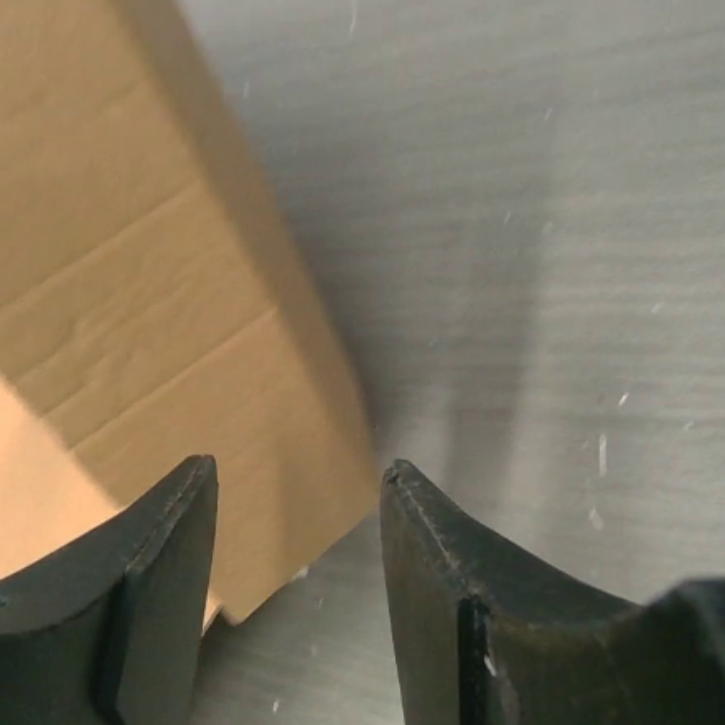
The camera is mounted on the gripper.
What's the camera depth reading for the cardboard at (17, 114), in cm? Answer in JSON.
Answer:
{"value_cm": 15.5}
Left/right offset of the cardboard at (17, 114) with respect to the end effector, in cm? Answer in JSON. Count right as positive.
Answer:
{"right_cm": -6.0}
